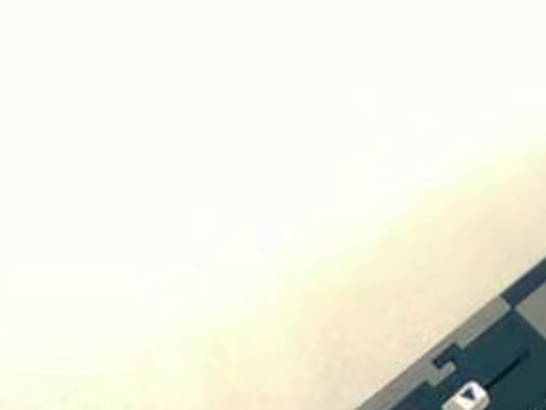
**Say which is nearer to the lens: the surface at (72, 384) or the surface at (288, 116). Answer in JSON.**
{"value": "surface at (72, 384)"}

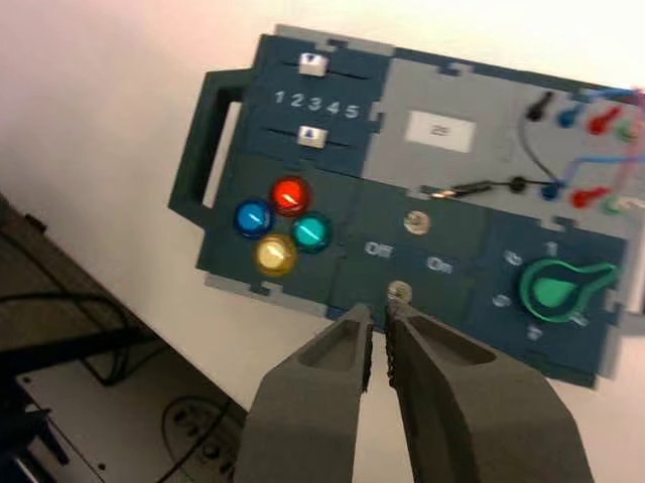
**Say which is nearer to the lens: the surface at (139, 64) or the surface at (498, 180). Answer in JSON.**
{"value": "surface at (498, 180)"}

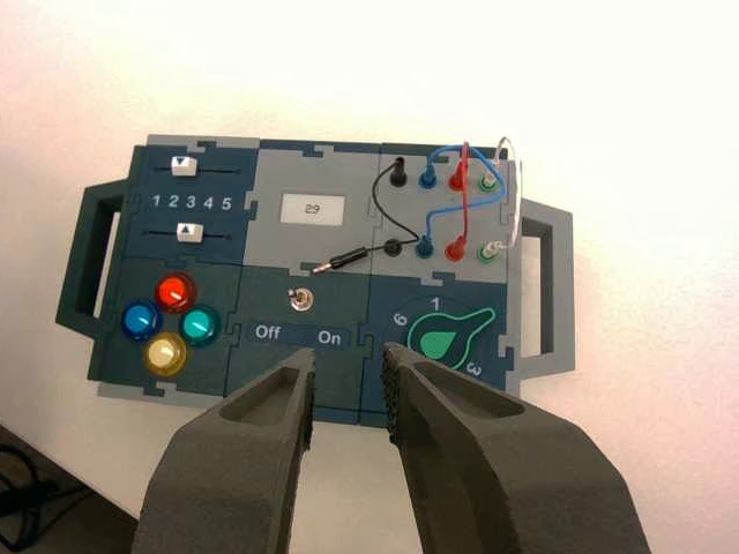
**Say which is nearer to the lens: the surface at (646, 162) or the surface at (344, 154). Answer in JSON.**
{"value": "surface at (344, 154)"}

